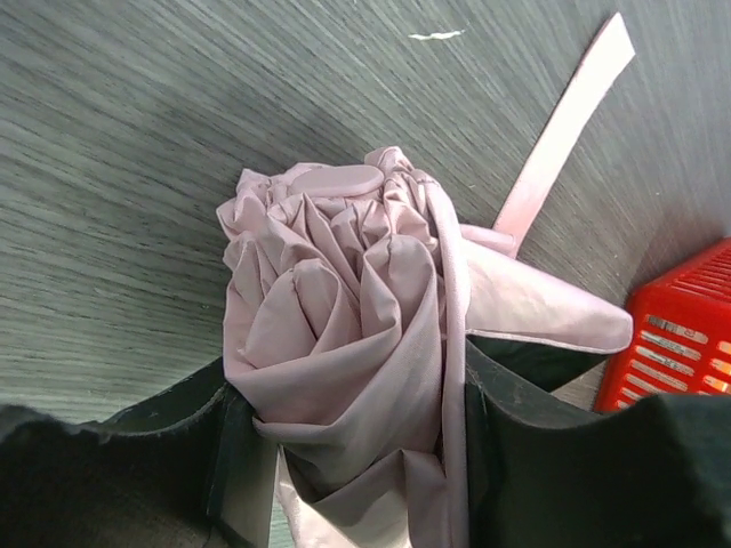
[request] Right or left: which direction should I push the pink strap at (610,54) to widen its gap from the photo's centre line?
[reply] right
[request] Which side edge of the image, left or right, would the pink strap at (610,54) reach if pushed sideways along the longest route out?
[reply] left
